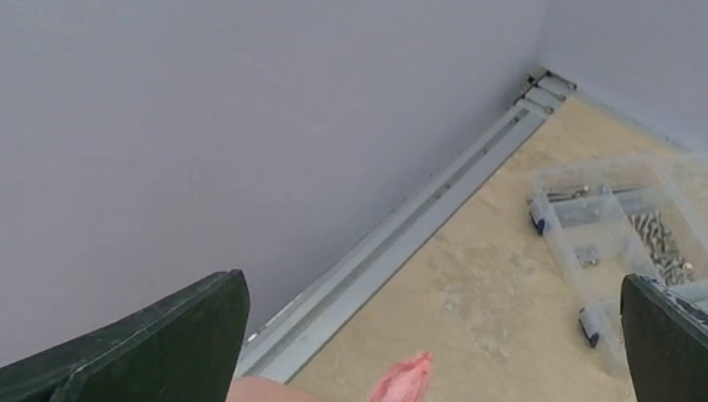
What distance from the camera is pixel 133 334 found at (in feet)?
0.362

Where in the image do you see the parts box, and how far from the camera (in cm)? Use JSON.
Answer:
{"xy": [632, 246], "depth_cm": 52.6}

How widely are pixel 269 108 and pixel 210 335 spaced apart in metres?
0.300

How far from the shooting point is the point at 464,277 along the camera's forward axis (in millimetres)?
539

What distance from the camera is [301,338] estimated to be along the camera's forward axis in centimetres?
52.0

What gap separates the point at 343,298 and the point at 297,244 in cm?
6.0

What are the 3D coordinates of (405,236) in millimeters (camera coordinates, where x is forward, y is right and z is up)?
(580, 49, -32)

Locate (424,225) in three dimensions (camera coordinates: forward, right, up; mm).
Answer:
(587, 67, -23)

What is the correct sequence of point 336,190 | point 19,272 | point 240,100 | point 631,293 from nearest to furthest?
point 631,293 → point 19,272 → point 240,100 → point 336,190

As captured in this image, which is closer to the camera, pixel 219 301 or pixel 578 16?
pixel 219 301

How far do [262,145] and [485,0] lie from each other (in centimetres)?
26.4

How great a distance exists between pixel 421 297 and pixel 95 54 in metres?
0.316

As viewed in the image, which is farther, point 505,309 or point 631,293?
point 505,309

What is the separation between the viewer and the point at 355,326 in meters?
0.511

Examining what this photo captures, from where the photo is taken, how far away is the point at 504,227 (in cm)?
57.4

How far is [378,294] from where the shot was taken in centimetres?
53.0

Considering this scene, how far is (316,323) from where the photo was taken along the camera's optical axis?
0.527 m

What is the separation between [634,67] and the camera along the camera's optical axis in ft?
2.154
